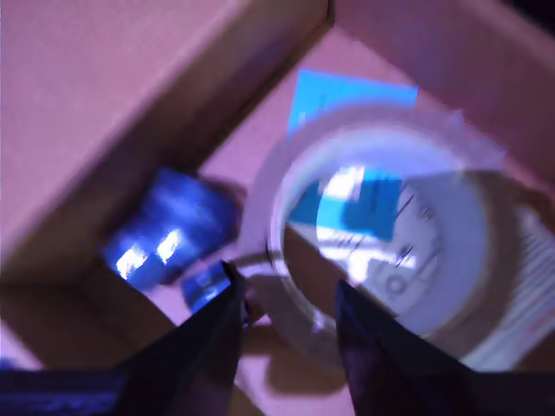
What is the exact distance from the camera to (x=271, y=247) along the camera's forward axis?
0.159m

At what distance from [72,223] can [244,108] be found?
0.103 meters

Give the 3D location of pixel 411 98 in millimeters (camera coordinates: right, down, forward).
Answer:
(70, -60, 215)

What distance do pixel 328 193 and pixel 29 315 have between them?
0.459 ft

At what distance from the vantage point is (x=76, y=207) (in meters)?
0.163

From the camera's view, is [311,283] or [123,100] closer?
[123,100]

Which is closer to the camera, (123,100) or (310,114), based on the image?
(123,100)

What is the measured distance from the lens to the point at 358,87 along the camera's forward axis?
217 millimetres

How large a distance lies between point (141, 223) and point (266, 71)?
0.338ft

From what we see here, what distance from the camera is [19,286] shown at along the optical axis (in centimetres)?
16.2

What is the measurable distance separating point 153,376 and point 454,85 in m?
0.196

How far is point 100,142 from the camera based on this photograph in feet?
0.507

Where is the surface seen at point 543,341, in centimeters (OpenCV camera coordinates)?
(12.5, 6.4, 18.9)

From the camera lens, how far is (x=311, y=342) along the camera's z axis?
149 millimetres

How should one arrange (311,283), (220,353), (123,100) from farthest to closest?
1. (311,283)
2. (123,100)
3. (220,353)

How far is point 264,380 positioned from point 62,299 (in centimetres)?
10.1

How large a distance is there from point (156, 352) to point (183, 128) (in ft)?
0.404

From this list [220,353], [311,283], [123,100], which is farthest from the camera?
[311,283]

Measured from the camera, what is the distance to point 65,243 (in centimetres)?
17.1

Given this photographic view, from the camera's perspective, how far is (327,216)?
0.664 ft

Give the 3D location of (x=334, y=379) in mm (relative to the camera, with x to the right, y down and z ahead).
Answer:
(25, 82, 190)

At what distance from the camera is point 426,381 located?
67mm
